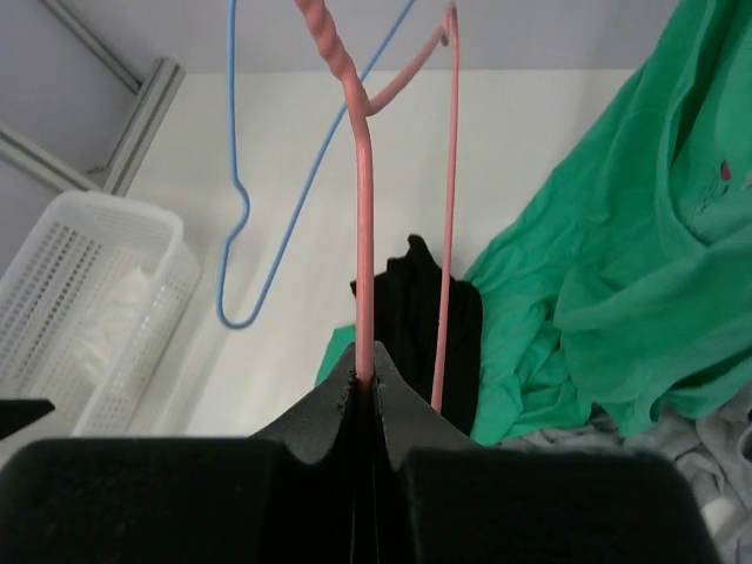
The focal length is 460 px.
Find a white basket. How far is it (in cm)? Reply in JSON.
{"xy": [89, 240], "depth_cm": 71.2}
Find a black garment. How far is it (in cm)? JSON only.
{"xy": [405, 290], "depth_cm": 50.3}
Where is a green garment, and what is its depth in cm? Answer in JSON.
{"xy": [646, 240], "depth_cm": 45.8}
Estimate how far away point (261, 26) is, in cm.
71.0
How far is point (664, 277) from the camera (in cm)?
22.7
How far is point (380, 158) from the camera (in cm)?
66.2
